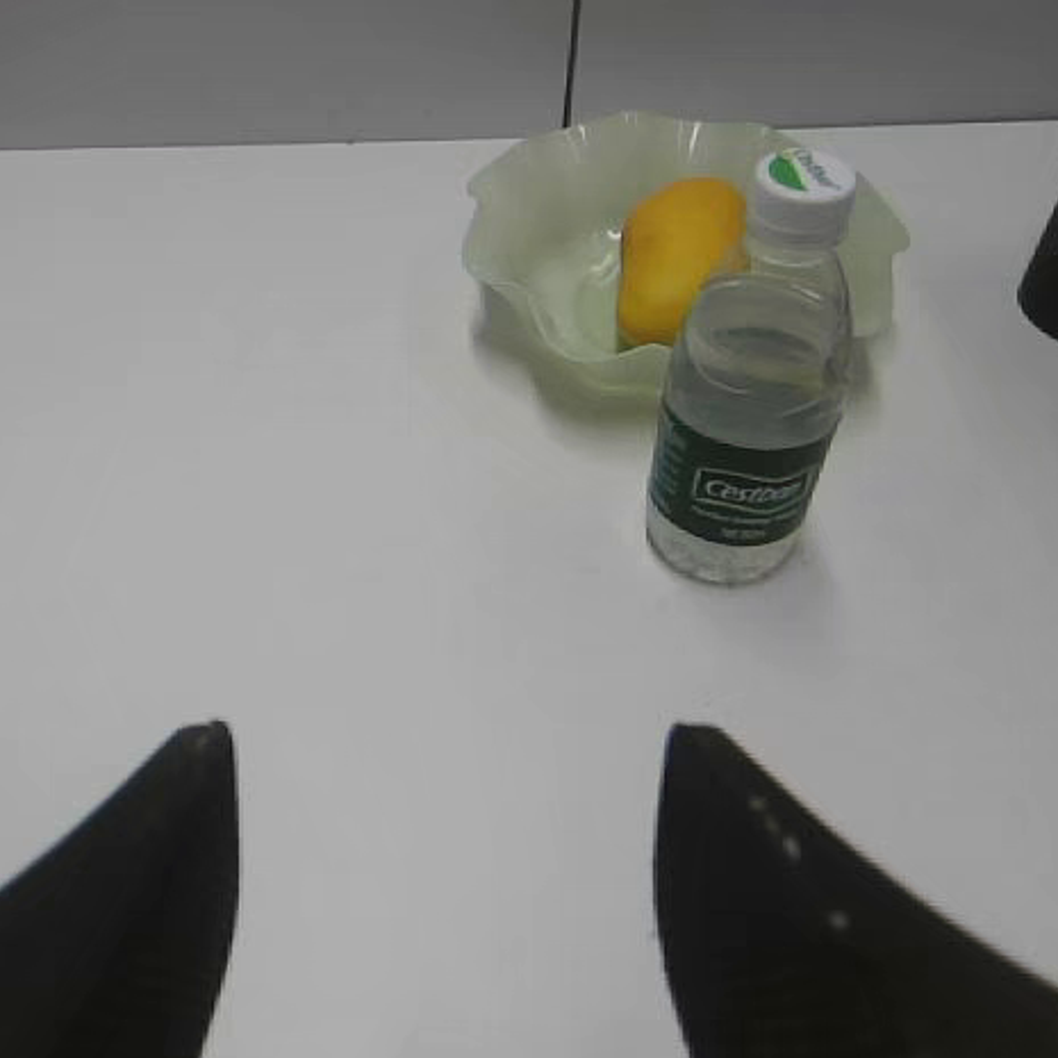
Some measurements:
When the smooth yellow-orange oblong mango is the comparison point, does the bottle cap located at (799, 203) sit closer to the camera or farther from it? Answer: closer
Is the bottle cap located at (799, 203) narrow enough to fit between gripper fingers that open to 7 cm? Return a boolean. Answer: true
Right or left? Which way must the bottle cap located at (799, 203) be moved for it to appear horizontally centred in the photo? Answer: left
